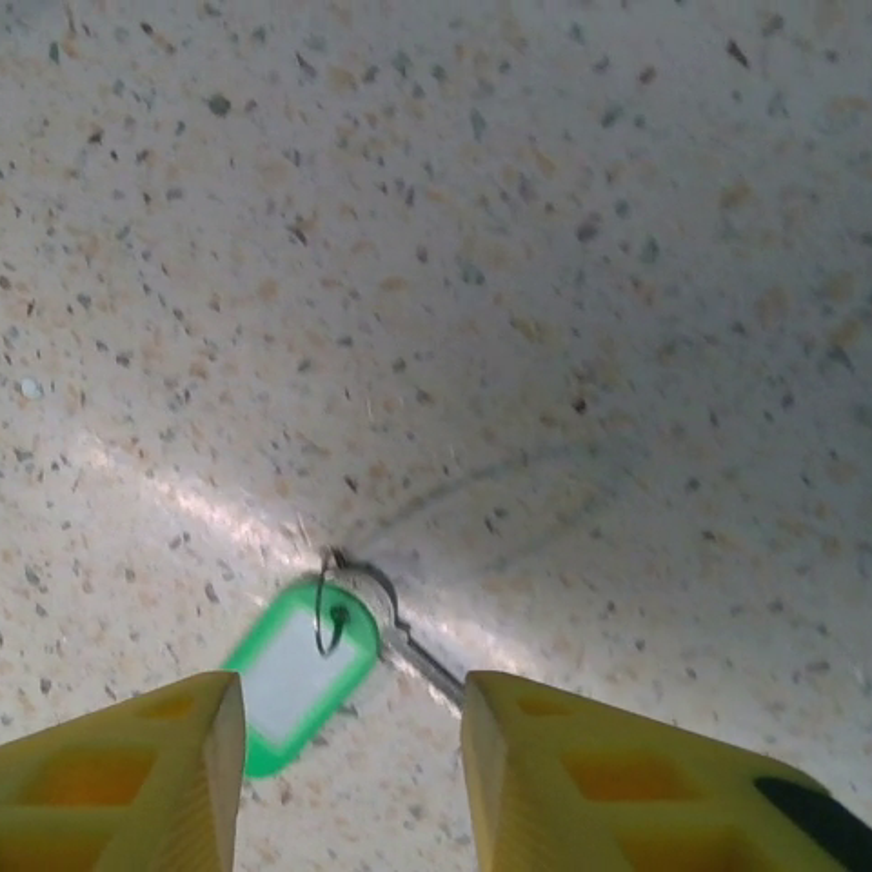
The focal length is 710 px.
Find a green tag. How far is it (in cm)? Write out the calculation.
Pixel: (297, 685)
Edge pixels: (245, 636), (334, 715)
Size in the image = sqrt((334 - 245)^2 + (715 - 636)^2) = 119 px
True size: about 2.2 cm
Distance from the camera = focal length * true size / size in the image = 710 * 2.2 / 119 = 13.1 cm
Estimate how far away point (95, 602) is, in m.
0.14
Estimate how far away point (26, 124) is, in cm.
12.3
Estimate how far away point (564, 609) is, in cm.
12.3
